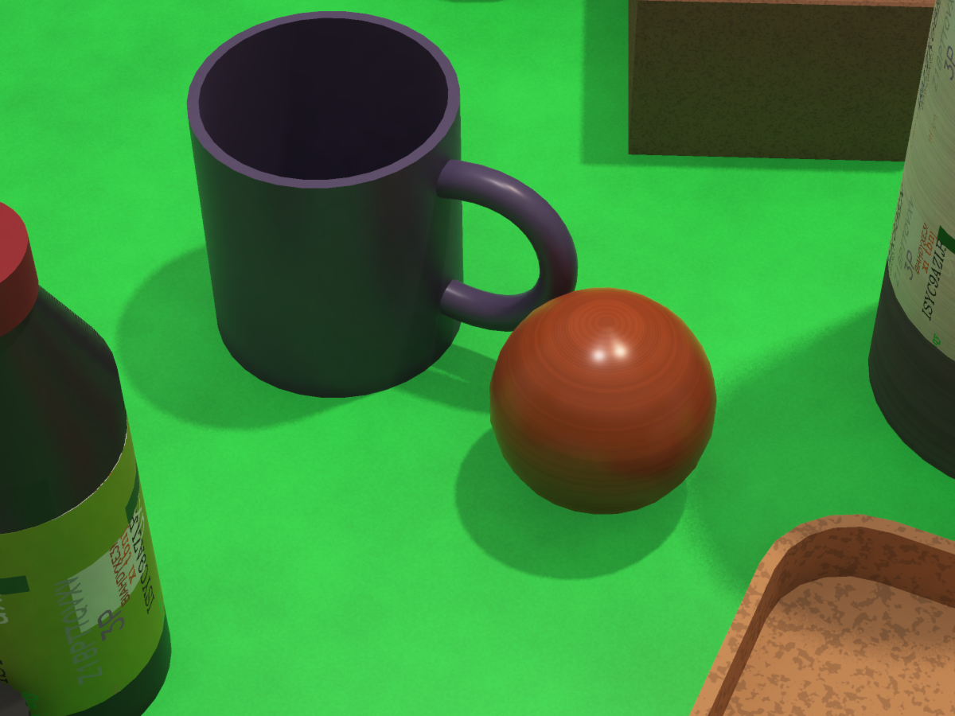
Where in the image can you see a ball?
(602, 401)

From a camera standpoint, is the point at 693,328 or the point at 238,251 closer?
the point at 238,251

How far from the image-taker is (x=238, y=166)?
0.515 m

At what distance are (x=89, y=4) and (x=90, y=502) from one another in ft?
0.946

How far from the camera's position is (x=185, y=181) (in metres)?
0.625

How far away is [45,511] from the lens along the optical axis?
0.430 m

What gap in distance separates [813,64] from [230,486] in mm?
207

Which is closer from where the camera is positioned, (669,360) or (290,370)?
(669,360)

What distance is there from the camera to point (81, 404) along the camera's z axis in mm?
427

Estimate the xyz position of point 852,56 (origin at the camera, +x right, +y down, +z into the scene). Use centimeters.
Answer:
(10.7, -8.6, 59.9)

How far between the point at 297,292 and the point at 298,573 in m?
0.072

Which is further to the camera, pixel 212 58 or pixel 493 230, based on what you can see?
pixel 493 230

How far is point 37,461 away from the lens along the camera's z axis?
421 mm

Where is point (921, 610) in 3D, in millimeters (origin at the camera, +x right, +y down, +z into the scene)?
(108, 62, 513)

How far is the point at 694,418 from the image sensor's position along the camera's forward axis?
19.99 inches

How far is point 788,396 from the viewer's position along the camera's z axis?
0.565 metres

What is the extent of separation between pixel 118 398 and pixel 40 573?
4.1 centimetres

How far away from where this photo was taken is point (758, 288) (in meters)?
0.593
